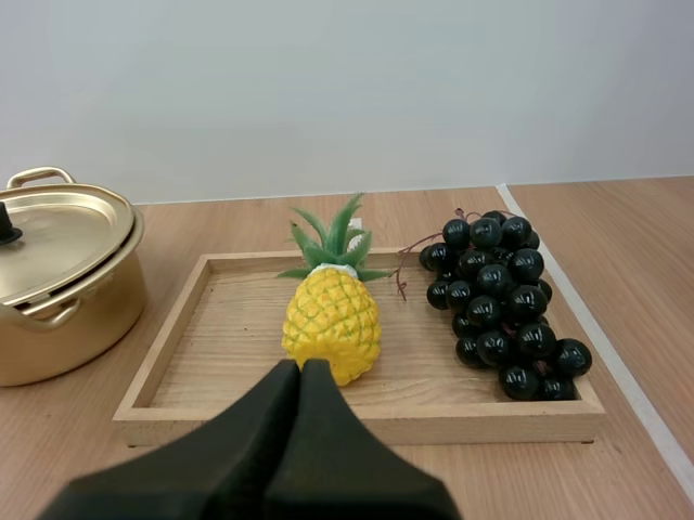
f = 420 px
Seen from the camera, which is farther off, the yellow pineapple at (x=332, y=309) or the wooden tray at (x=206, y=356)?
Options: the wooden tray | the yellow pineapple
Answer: the wooden tray
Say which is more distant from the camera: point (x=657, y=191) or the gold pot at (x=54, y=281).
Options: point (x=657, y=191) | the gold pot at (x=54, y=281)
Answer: point (x=657, y=191)
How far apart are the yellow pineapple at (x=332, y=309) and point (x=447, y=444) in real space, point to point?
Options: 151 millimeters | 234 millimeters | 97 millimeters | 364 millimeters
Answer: 97 millimeters
